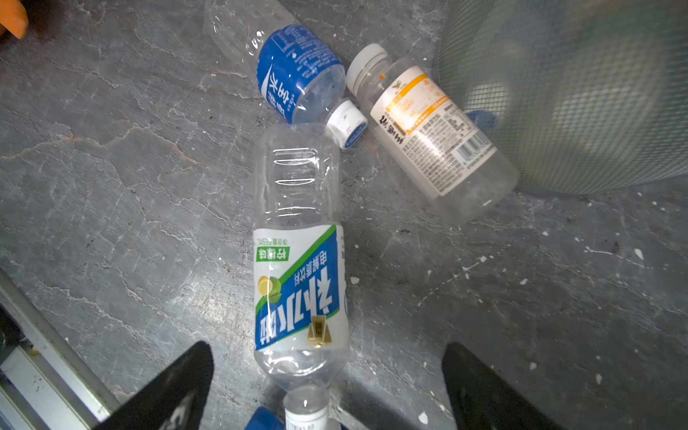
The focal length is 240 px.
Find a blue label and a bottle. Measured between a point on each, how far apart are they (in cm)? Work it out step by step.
Blue label: pixel (295, 56), depth ≈ 17.6 cm
Bottle: pixel (457, 167), depth ≈ 16.7 cm
Gap in the image plane ≈ 13.7 cm
Depth gap = 17.6 − 16.7 = 0.9 cm
Straight-line distance = √(gap in the image plane² + depth gap²) = √(13.7² + 0.9²) = 13.7 cm
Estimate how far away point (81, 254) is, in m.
0.223
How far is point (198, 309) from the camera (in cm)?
21.1
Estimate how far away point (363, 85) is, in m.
0.194
